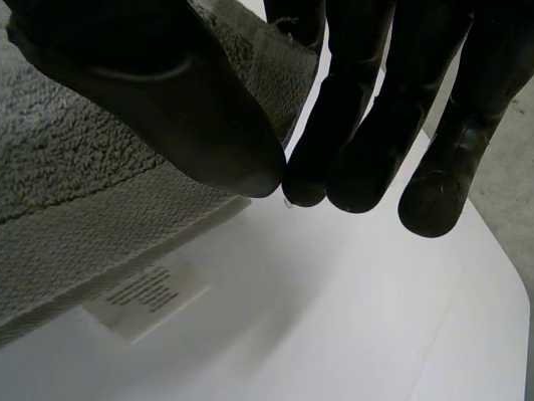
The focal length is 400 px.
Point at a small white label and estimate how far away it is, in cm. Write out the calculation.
Pixel: (137, 306)
Opposite edges: (132, 275), (162, 321)
Span in the image = sqrt((162 - 132)**2 + (321 - 275)**2) = 55 px
Physical span ~ 2.2 cm
Distance from the camera = focal length * physical span / span in the image = 400 * 2.2 / 55 = 16.0 cm
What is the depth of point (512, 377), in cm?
38.3
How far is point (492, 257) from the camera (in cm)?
50.0
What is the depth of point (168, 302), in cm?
16.3
